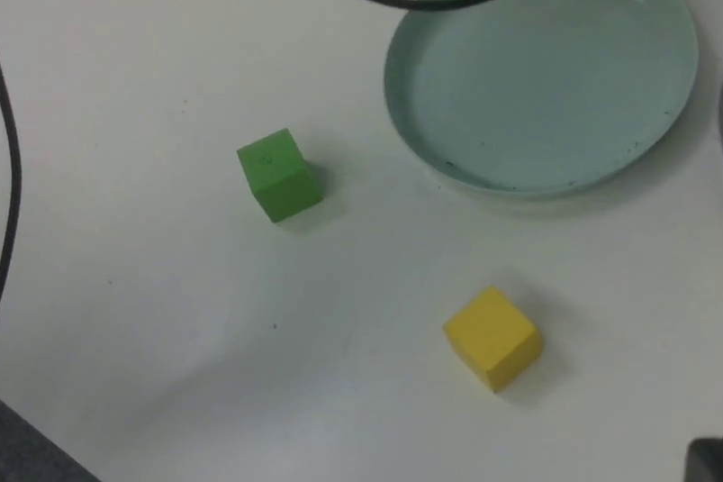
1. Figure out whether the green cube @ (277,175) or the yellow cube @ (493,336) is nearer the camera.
yellow cube
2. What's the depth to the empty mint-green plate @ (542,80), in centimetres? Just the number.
50.5
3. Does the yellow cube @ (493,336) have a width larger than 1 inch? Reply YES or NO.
YES
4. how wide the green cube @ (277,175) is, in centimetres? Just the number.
3.7
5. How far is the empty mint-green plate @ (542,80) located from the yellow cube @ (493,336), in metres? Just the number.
0.186
